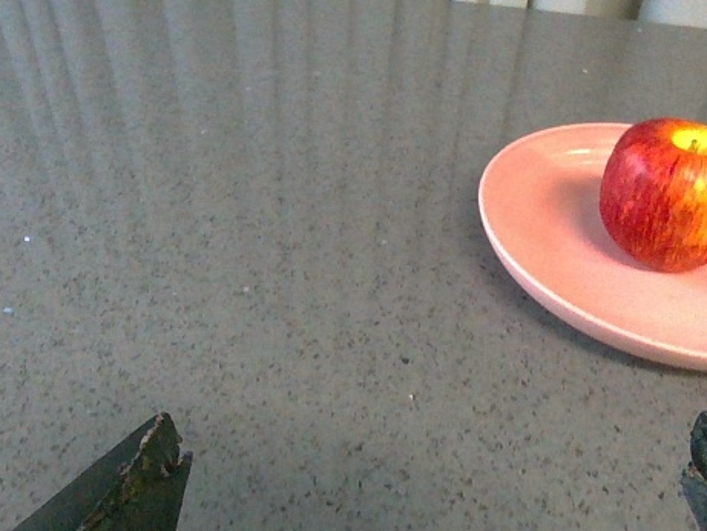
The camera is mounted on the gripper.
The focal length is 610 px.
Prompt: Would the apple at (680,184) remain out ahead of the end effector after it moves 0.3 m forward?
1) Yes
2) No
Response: 2

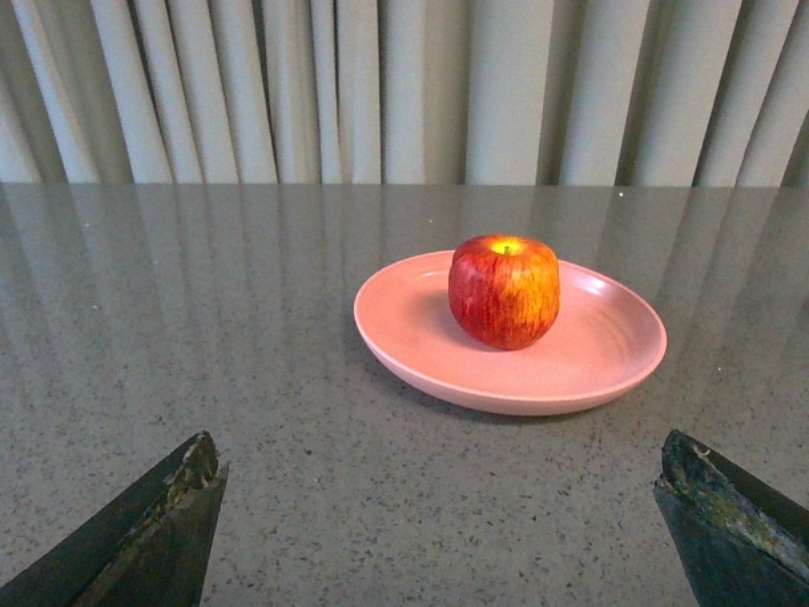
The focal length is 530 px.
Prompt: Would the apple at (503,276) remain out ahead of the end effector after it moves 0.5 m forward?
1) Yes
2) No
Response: 2

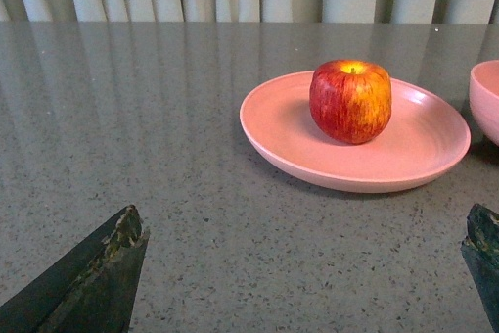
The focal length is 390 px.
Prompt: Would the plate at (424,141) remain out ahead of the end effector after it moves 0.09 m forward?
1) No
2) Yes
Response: 2

